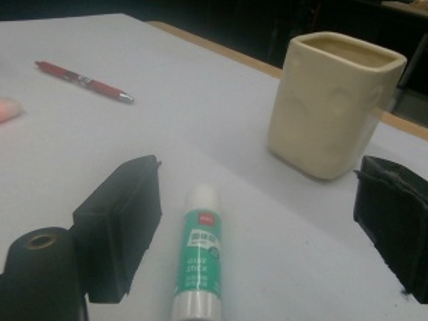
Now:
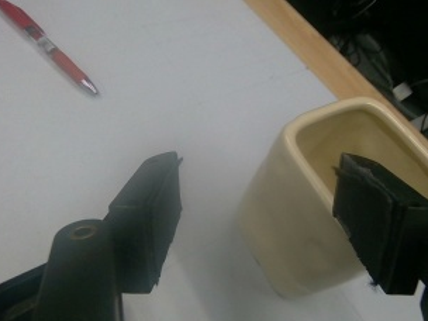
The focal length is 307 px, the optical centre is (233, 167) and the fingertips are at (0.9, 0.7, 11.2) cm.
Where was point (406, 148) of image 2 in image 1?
[366, 51]
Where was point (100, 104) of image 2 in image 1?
[136, 108]
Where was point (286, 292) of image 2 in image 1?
[329, 175]
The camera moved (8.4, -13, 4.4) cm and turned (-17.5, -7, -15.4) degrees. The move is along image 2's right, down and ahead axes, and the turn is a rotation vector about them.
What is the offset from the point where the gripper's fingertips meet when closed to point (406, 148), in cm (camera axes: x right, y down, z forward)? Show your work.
Match in image 1: (366, 51)
Lens distortion: small
Without the rotation = (366, 51) rotated by (17.5, 7, 15.4) degrees = (490, -29)
Shift in y = -29 - 148 = -177 px
Pixels from centre = -29 - 167 = -196 px
Depth = (focal length * move down - pixels from centre * move ahead) / shift = (307 * (-13) - (-196) * 4.4) / (-177) = (-3991 - (-862.4)) / (-177) = -3128.6 / (-177) = 17.7 cm
Right of the camera = (x - centre x) * depth / focal length = (406 - 233) * 17.7 / 307 = 10.0 cm
Down from the camera = (y - centre y) * depth / focal length = (148 - 167) * 17.7 / 307 = -1.1 cm
Offset = (right, down, depth) - fingertips = (10.0, -1.1, 17.7) - (0.9, 0.7, 11.2) = (9.1, -1.8, 6.5) cm
Between the fingers? no
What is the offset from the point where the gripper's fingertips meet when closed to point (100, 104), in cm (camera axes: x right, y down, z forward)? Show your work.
Match in image 1: (136, 108)
Lens distortion: small
Without the rotation = (136, 108) rotated by (17.5, 7, 15.4) degrees = (200, -17)
Shift in y = -17 - 104 = -121 px
Pixels from centre = -17 - 167 = -184 px
Depth = (focal length * move down - pixels from centre * move ahead) / shift = (307 * (-13) - (-184) * 4.4) / (-121) = (-3991 - (-809.6)) / (-121) = -3181.4 / (-121) = 26.3 cm
Right of the camera = (x - centre x) * depth / focal length = (100 - 233) * 26.3 / 307 = -11.4 cm
Down from the camera = (y - centre y) * depth / focal length = (104 - 167) * 26.3 / 307 = -5.4 cm
Offset = (right, down, depth) - fingertips = (-11.4, -5.4, 26.3) - (0.9, 0.7, 11.2) = (-12.3, -6.1, 15.1) cm
Between the fingers? no
